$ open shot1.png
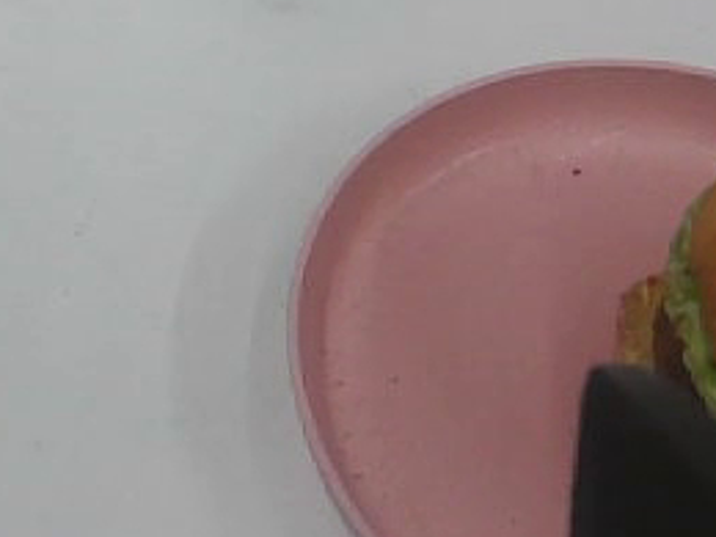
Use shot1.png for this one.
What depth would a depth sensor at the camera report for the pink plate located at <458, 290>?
That's 42 centimetres.
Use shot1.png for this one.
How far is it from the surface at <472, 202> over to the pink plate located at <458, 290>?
Straight line: 3 centimetres.
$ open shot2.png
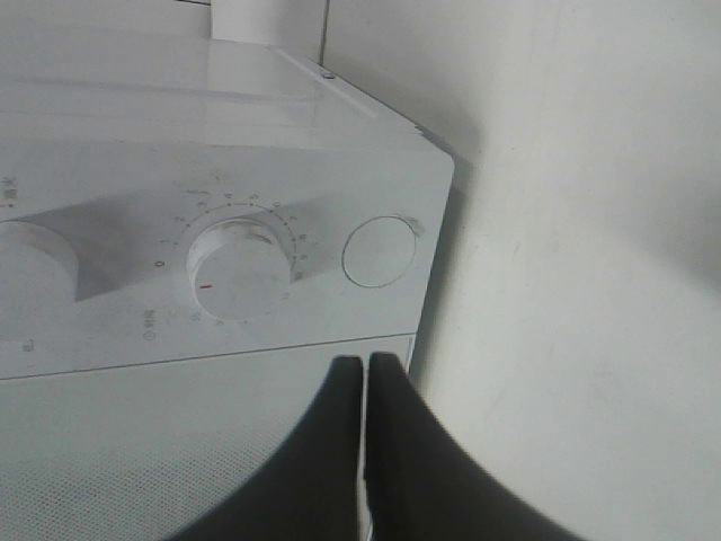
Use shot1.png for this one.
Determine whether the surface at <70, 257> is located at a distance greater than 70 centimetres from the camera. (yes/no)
No
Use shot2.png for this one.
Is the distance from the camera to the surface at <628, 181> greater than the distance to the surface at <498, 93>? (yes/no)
No
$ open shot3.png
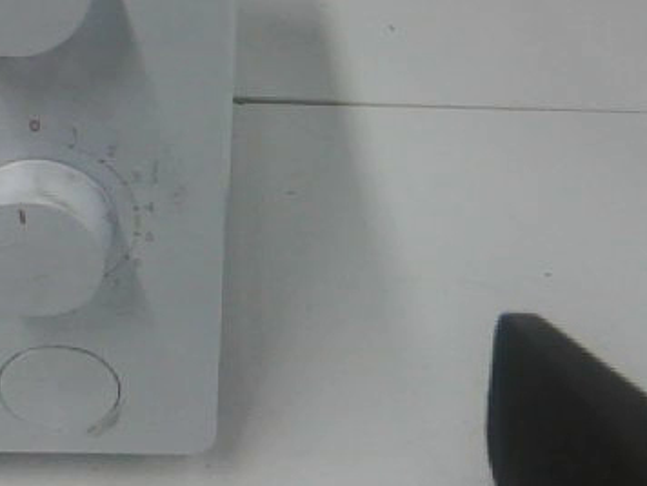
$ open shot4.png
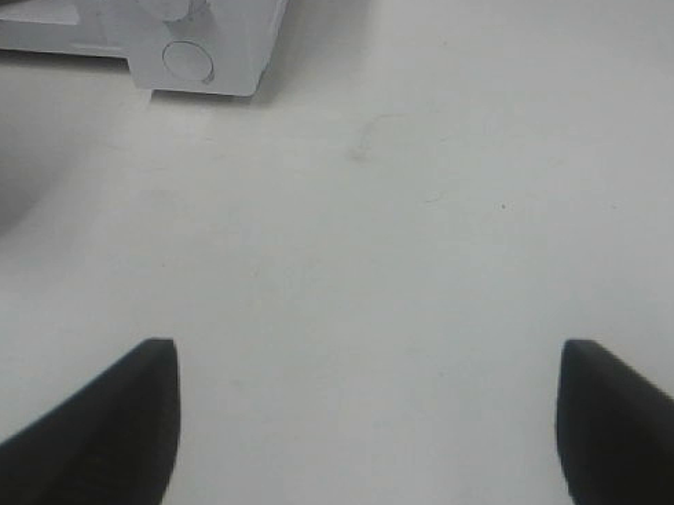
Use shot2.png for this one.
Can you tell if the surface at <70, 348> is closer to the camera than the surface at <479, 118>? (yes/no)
Yes
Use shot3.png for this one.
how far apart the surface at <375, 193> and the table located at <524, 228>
Straight line: 7 centimetres.
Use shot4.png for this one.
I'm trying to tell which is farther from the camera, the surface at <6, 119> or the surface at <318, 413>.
It would be the surface at <6, 119>.
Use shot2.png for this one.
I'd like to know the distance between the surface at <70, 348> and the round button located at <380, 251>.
About 13 centimetres, straight-line.
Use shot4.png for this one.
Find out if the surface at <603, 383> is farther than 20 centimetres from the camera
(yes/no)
No
